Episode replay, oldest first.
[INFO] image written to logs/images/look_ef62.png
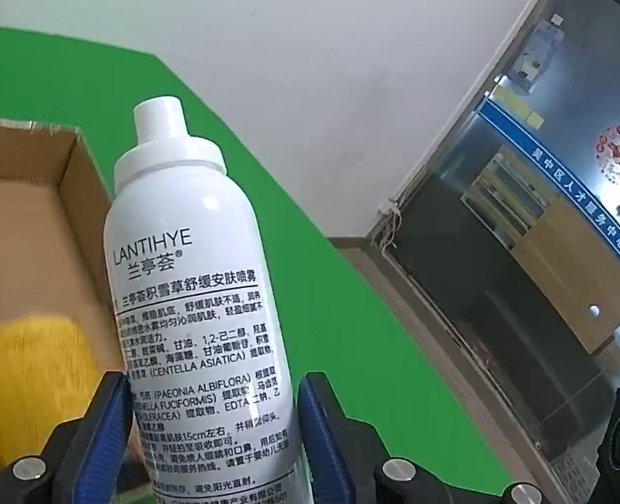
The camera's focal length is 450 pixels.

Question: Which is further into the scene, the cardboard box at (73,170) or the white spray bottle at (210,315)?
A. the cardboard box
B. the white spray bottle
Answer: A

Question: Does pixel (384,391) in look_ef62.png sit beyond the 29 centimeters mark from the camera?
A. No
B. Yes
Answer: B

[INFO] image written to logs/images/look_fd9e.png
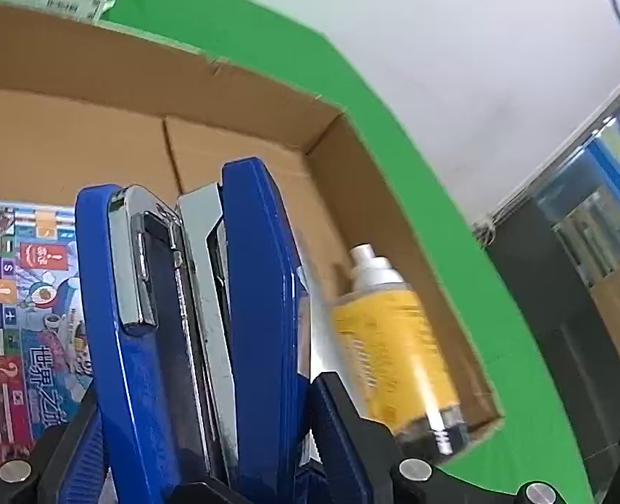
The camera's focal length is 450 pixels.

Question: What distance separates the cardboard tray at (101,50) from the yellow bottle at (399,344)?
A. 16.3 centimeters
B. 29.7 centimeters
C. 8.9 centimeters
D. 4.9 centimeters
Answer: B

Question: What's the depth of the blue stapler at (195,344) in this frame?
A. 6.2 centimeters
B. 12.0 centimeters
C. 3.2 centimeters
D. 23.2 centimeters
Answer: B

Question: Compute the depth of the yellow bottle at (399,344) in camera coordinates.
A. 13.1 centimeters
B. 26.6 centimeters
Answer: B

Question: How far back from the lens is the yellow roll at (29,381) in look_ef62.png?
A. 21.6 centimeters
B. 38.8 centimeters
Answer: A

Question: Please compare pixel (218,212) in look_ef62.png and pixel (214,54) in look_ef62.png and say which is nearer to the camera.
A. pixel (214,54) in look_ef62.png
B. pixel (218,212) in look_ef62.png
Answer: B

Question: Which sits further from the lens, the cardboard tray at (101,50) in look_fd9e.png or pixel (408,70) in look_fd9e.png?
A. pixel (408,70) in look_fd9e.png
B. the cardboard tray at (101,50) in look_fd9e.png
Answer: A

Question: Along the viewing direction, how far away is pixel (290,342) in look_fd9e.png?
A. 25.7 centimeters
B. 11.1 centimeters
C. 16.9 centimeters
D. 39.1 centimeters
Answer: B

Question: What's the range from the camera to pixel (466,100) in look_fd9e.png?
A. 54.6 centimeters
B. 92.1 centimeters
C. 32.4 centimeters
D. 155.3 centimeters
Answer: D

